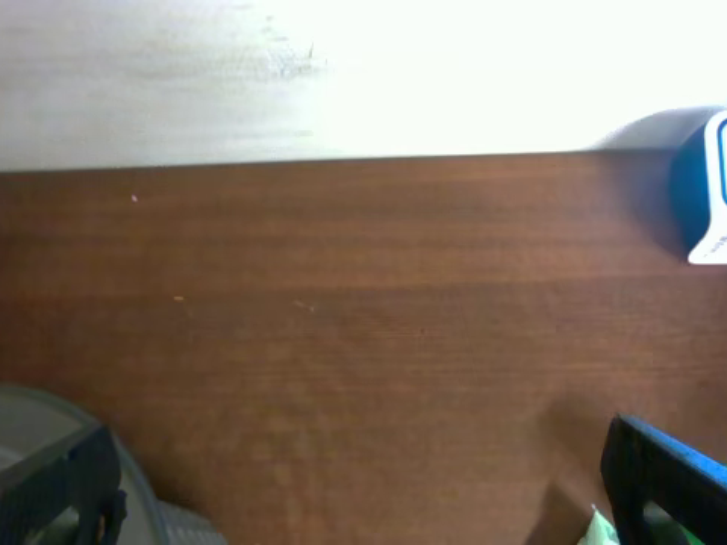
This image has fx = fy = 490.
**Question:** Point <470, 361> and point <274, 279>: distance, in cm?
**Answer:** That's roughly 20.1 cm.

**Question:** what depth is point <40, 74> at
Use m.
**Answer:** 0.424 m.

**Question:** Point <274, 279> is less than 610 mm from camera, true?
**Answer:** Yes.

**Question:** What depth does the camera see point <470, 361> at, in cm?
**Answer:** 44.6 cm from the camera.

